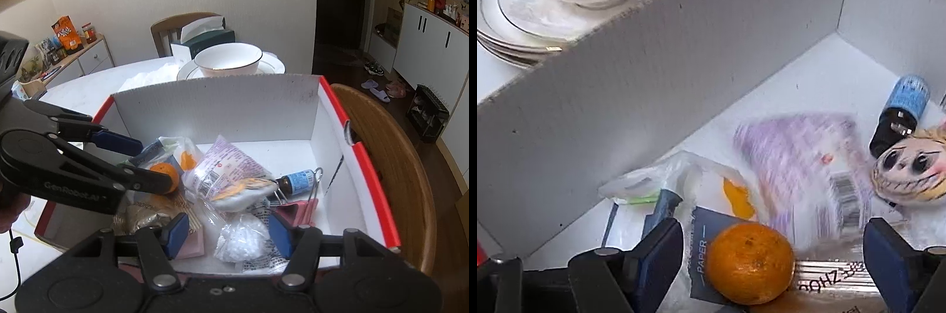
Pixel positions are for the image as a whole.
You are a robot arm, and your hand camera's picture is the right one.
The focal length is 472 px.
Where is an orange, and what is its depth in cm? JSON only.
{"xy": [751, 263], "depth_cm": 18.4}
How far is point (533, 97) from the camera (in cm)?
17.3
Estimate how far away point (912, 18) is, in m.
0.298
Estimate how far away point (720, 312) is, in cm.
18.7
